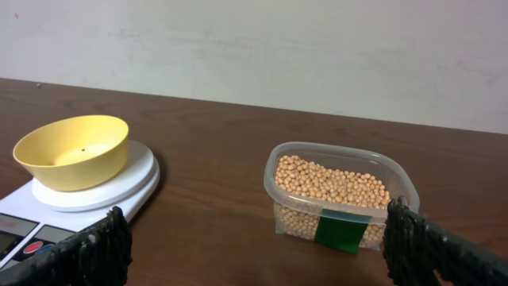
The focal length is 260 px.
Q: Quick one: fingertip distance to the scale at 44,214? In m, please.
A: 0.295 metres.
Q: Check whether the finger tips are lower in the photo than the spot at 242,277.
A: No.
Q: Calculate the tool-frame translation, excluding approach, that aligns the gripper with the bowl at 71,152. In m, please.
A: Left by 0.237 metres and down by 0.080 metres.
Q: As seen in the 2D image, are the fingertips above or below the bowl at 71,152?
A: Below.
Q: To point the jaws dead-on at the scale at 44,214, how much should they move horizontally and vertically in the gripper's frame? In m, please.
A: Left by 0.228 metres and down by 0.117 metres.
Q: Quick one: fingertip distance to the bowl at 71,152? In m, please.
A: 0.337 metres.
